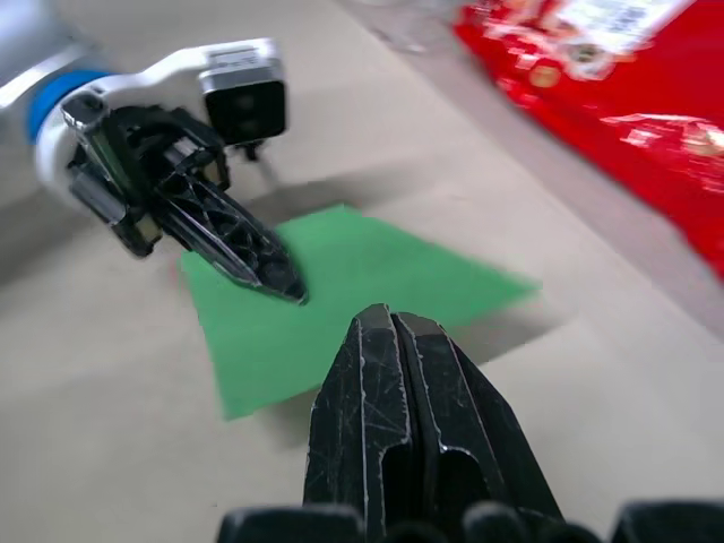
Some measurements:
**Question:** Which one is closer up, the green paper near (362, 272) or the spot at pixel (515, 59)?
a. the spot at pixel (515, 59) b. the green paper near (362, 272)
**Answer:** b.

**Question:** Tell me the distance from the viewpoint to the spot at pixel (191, 230).
a. 1.122 m b. 0.604 m c. 0.175 m d. 0.325 m
**Answer:** c.

**Question:** The spot at pixel (386, 66) nearer to the lens than the spot at pixel (199, 224)?
a. Yes b. No
**Answer:** b.

